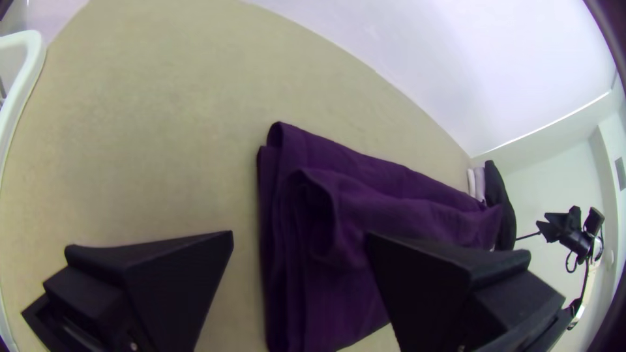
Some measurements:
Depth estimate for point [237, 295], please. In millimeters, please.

roughly 117 mm

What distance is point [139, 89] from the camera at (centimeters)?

roughly 11.3 cm

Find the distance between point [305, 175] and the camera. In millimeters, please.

roughly 134 mm

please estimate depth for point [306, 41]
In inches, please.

roughly 9.3 in

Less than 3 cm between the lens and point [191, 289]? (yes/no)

no

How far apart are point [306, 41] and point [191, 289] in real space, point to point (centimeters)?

roughly 27.2 cm

